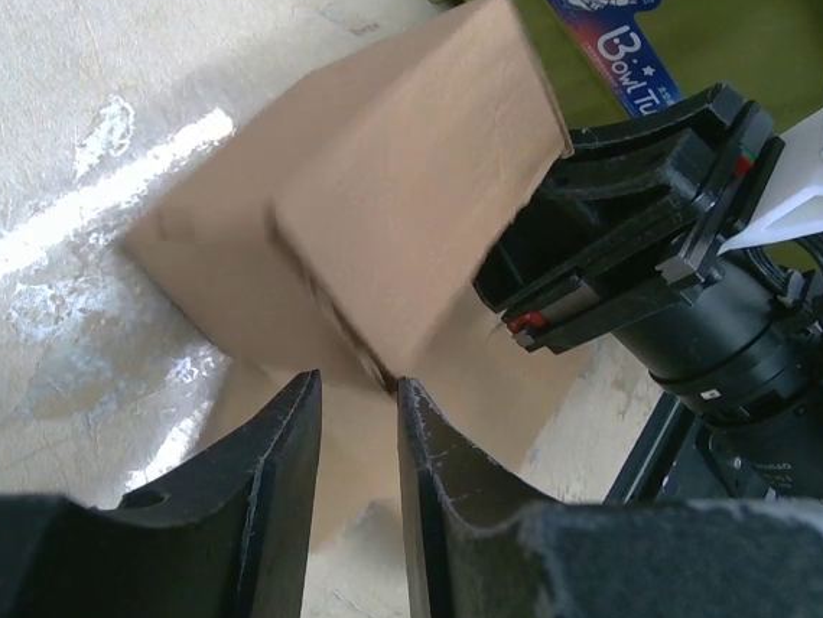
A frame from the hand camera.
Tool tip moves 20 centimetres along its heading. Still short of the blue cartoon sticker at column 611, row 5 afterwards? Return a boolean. false
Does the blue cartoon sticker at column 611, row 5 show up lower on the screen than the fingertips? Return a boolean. false
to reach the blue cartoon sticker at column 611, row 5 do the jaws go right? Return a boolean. true
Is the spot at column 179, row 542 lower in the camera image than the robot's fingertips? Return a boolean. true
